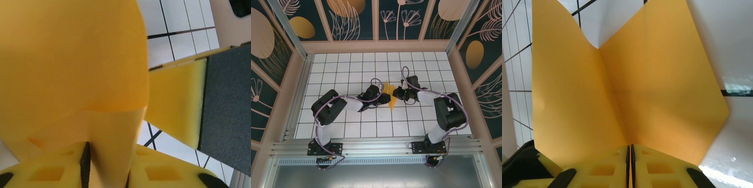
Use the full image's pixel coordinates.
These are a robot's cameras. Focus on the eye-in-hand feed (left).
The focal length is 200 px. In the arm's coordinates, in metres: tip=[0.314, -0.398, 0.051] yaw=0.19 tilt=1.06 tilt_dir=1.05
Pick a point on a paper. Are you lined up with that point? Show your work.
Paper: pixel (42, 30)
Where the gripper would land if lowered vertically: (57, 147)
Error right in the picture ≈ -0.017 m
Error up in the picture ≈ 0.067 m
Picture right, in the arm's axes = (cos(yaw), sin(yaw)) = (cos(0.19), sin(0.19)) = (0.982, 0.189)
Picture up, in the arm's axes = (-sin(yaw), cos(yaw)) = (-0.189, 0.982)
Move = error right × picture right + error up × picture up = -0.017 × (0.982, 0.189) + 0.067 × (-0.189, 0.982) = (-0.029, 0.063) m
New position = tip + move = (0.314, -0.398) + (-0.029, 0.063) = (0.285, -0.335) m
Distance to move = √((-0.029)² + 0.063²) = 0.069 m
Lined up (within 0.02 m)? 0.069 ≥ 0.02, so no
